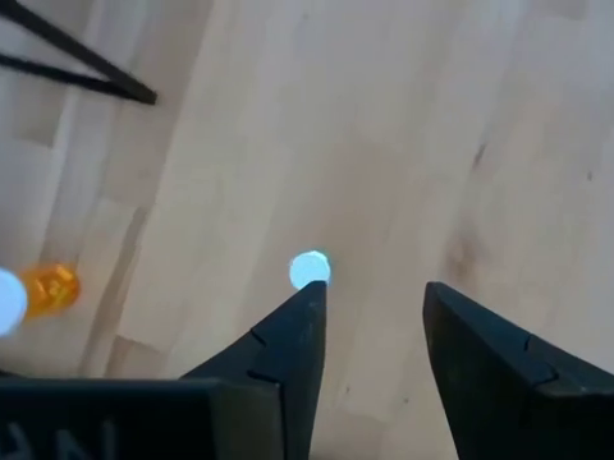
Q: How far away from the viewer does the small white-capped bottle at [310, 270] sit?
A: About 274 millimetres
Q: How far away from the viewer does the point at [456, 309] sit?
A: About 84 millimetres
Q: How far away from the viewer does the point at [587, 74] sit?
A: About 305 millimetres
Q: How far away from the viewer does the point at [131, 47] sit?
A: About 343 millimetres
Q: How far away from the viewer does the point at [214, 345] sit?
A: About 344 millimetres
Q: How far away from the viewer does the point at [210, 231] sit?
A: About 342 millimetres
